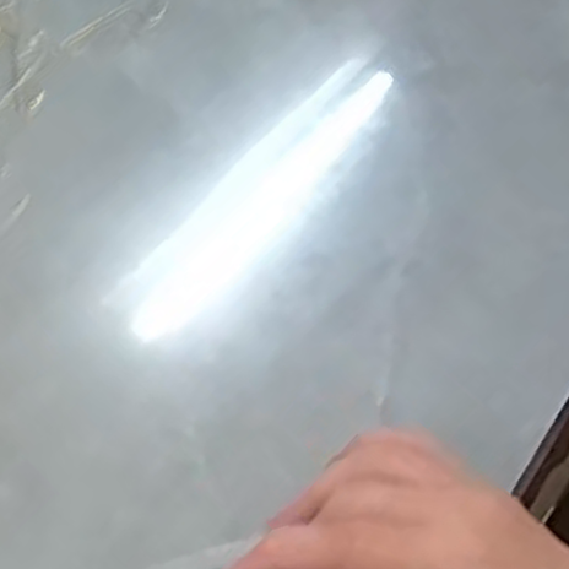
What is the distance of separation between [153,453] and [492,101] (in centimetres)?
26.8

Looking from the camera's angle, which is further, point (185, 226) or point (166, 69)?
point (166, 69)

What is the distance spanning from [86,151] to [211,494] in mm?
199

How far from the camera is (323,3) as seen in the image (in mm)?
548

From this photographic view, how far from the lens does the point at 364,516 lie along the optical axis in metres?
0.302

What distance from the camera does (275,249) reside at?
44.2 centimetres

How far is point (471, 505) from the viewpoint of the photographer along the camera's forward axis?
305mm

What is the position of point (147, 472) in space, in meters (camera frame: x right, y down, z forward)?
(-0.054, 0.075, 0.378)

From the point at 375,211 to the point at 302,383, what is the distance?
0.325 ft

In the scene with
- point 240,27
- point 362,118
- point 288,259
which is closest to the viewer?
point 288,259

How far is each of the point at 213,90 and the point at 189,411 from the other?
195mm

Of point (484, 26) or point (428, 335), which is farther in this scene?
point (484, 26)

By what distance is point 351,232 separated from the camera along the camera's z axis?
445 mm

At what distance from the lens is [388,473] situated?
0.321 metres

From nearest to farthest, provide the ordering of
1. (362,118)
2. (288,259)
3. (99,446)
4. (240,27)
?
(99,446), (288,259), (362,118), (240,27)

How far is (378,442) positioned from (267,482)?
0.189 feet

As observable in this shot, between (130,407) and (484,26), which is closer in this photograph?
(130,407)

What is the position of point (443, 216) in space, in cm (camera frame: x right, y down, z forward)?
(8.0, -3.4, 45.6)

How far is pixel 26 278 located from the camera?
43.4cm

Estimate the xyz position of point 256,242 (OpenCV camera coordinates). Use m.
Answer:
(-0.013, -0.021, 0.443)

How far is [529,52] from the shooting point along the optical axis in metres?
0.524

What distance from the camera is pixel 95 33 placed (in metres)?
0.525

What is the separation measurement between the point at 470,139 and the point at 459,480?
0.223 metres
